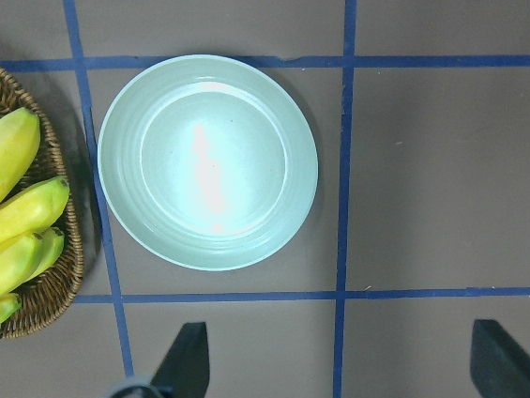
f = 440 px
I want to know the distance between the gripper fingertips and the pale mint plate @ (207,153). 292 mm
